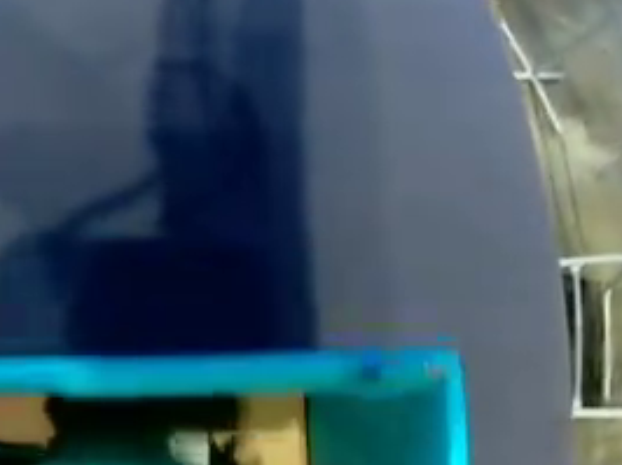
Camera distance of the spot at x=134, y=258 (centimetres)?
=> 26.4 centimetres
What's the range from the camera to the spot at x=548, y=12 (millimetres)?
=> 1924 millimetres
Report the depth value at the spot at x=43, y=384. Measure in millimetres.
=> 111 millimetres
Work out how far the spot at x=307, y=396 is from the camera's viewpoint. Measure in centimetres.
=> 26.5 centimetres
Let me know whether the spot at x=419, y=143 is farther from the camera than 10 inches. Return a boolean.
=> true
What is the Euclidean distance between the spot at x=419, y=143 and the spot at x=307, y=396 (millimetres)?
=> 202 millimetres
